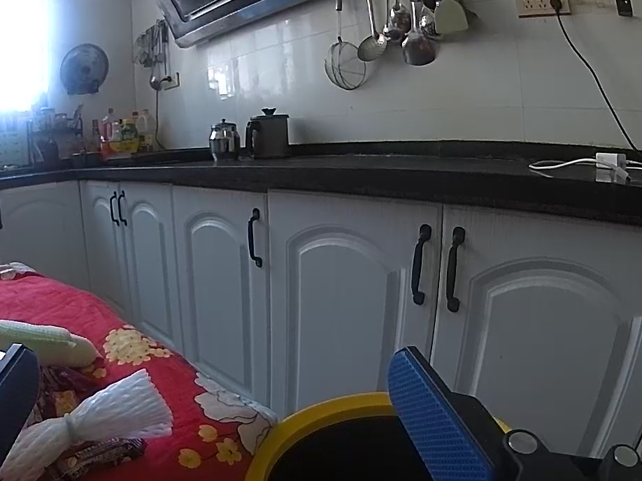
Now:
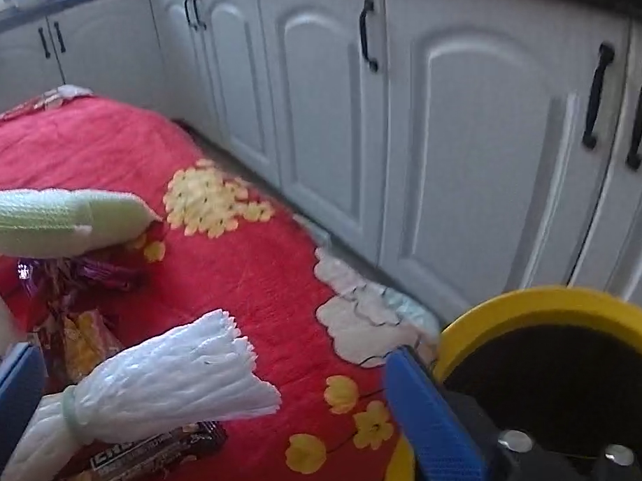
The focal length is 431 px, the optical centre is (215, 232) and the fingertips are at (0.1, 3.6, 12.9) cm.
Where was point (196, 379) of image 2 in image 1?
[135, 399]
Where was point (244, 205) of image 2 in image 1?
[154, 349]
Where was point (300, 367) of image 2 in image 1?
[185, 421]
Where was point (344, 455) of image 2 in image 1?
[211, 463]
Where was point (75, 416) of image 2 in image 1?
[72, 422]
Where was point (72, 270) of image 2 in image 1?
[55, 373]
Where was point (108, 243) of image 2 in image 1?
[73, 364]
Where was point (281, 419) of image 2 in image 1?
[175, 442]
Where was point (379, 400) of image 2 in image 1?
[230, 438]
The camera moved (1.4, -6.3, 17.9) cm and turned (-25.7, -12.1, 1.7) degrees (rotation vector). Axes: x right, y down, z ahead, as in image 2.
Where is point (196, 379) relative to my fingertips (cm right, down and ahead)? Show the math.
In image 1: (135, 399)
Lens distortion: too large to triangulate
Depth by eye: about 12.3 cm
Right of the camera: about -0.6 cm
Down from the camera: about 4.4 cm
From the fingertips = (right, down, depth) - fingertips = (-0.6, 4.4, 12.3) - (0.1, 3.6, 12.9) = (-0.7, 0.8, -0.6) cm
Between the fingers? yes
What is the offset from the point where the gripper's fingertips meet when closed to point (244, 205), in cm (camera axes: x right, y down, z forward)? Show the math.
In image 1: (154, 349)
Lens distortion: too large to triangulate
Depth by eye: about 27.8 cm
Right of the camera = (x - centre x) * depth / focal length = (244 - 215) * 27.8 / 431 = 1.9 cm
Down from the camera = (y - centre y) * depth / focal length = (205 - 232) * 27.8 / 431 = -1.7 cm
From the fingertips = (right, down, depth) - fingertips = (1.9, -1.7, 27.8) - (0.1, 3.6, 12.9) = (1.8, -5.3, 14.9) cm
Between the fingers? no
